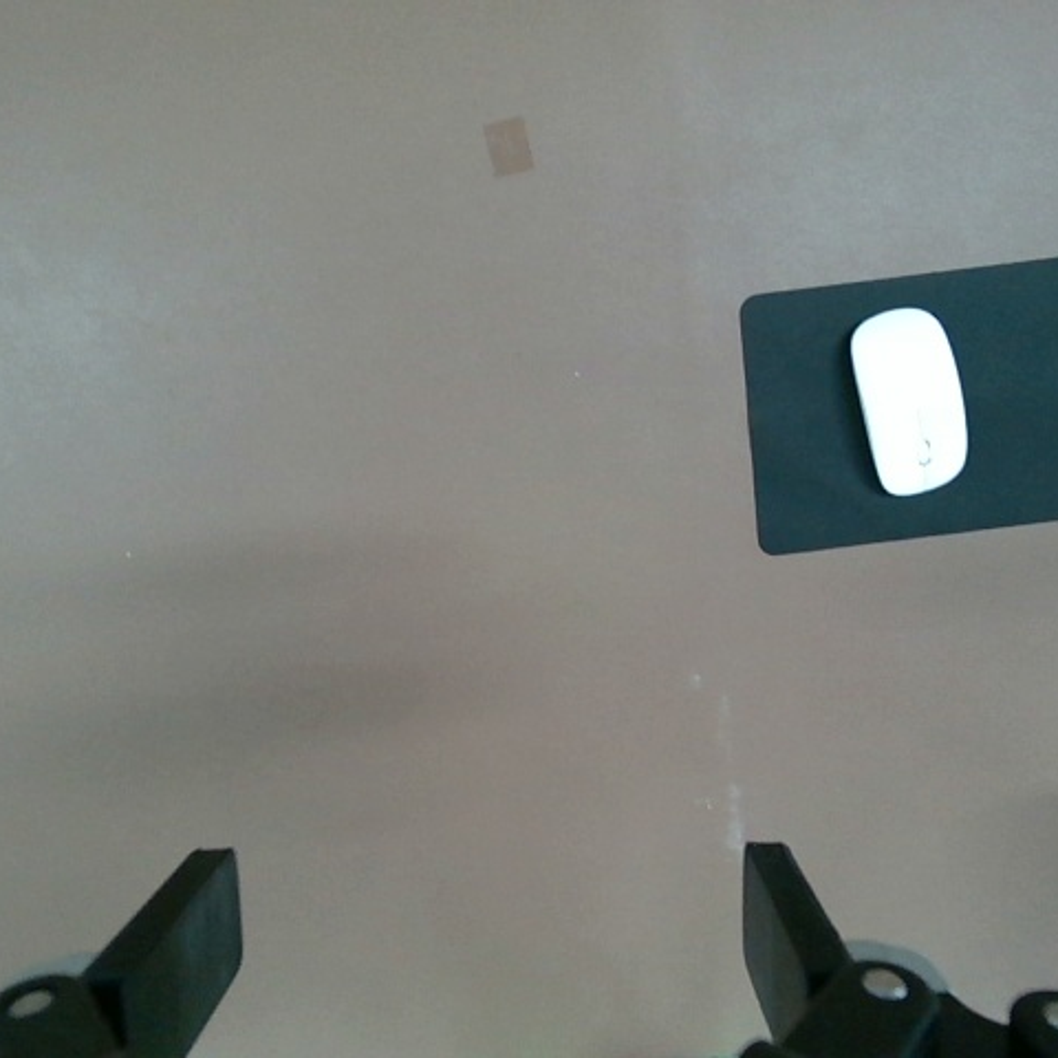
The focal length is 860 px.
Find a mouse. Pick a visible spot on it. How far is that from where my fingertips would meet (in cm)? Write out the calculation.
Where the fingertips would meet: at (495, 861), depth ≈ 16.4 cm
Mouse: at (909, 400), depth ≈ 50.7 cm
Forward = object depth - fingertip depth = 50.7 - 16.4 = 34.3 cm
Right of the fingertips ≈ 22.5 cm
Down from the fingertips ≈ -14.5 cm
Distance = √(forward² + right² + down²) = √(34.3² + 22.5² + (-14.5)²) = 43.5 cm
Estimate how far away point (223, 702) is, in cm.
56.9
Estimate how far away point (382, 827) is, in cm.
59.0
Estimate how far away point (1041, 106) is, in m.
0.494
